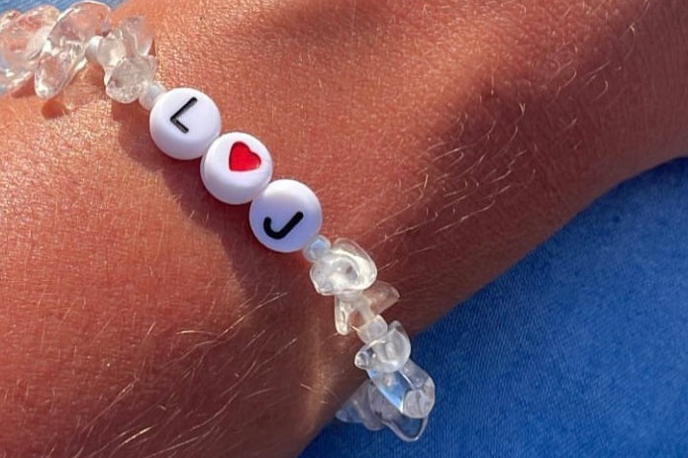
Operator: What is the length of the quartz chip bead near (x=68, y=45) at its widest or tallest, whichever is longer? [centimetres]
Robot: 1.0
